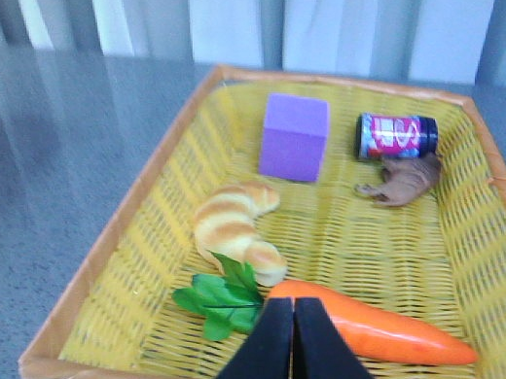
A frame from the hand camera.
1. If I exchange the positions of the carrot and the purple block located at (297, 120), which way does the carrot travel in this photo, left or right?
Left
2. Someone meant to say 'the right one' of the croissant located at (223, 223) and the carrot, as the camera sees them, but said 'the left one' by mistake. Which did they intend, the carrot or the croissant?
The carrot
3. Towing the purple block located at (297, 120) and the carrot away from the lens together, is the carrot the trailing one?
Yes
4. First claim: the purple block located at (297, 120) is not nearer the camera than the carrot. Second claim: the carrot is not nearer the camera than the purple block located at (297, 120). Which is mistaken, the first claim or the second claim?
The second claim
